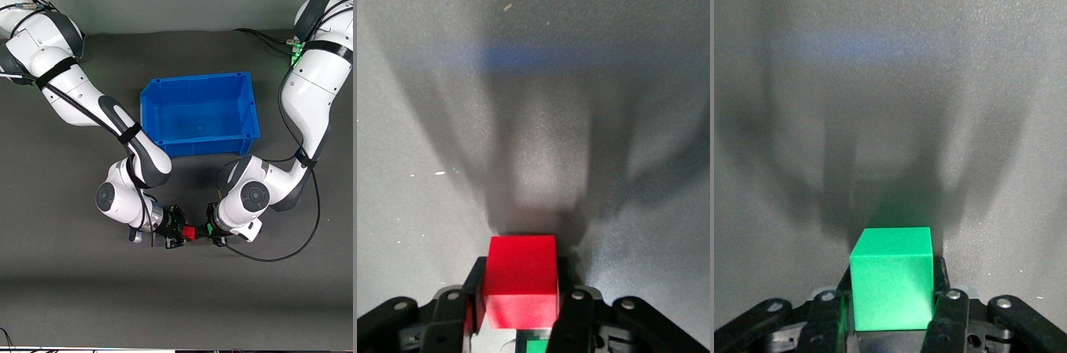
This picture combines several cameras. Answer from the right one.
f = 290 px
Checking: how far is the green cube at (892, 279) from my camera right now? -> 12.3 cm
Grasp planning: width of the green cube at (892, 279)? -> 3.5 cm
